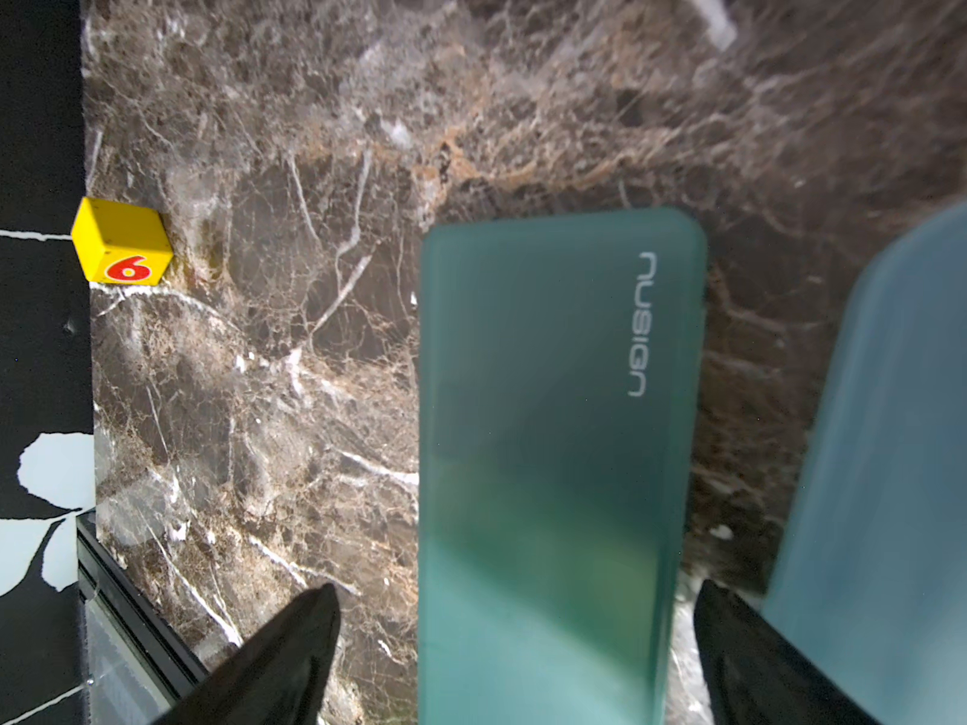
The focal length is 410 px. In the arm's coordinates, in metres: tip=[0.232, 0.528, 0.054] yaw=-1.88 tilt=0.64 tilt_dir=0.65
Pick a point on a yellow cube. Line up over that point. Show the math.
Yellow cube: pixel (121, 241)
Going straight down, the gripper lands at: (570, 541)
Error right in the picture: about -0.228 m
Error up in the picture: about 0.097 m
Picture right, in the arm's axes = (cos(yaw), sin(yaw)) = (cos(-1.88), sin(-1.88)) = (-0.304, -0.953)
Picture up, in the arm's axes = (-sin(yaw), cos(yaw)) = (0.953, -0.304)
Move = error right * picture right + error up * picture up = -0.228 * (-0.304, -0.953) + 0.097 * (0.953, -0.304) = (0.162, 0.188) m
Target = tip + move = (0.232, 0.528) + (0.162, 0.188) = (0.394, 0.716) m
Distance to move = sqrt(0.162^2 + 0.188^2) = 0.248 m
Lined up before the move (within 0.02 m)? 0.248 >= 0.02, so no
